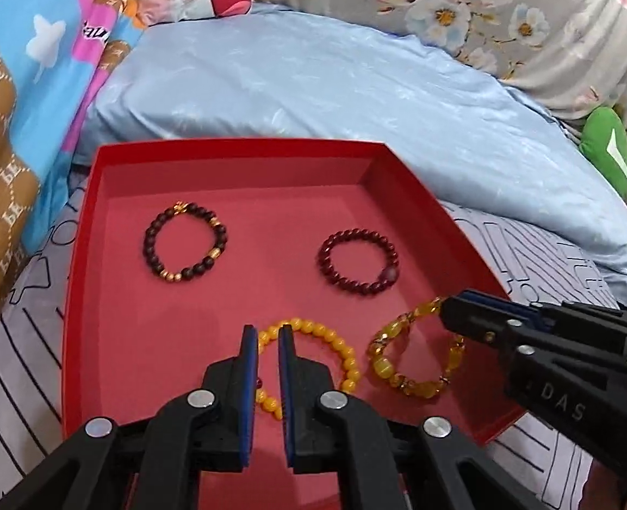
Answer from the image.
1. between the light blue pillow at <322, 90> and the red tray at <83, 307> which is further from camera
the light blue pillow
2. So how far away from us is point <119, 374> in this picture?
14.4 centimeters
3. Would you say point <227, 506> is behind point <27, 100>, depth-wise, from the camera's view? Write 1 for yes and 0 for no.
0
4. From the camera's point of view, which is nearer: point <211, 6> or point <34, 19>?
point <34, 19>
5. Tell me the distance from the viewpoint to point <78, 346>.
11.7 centimeters
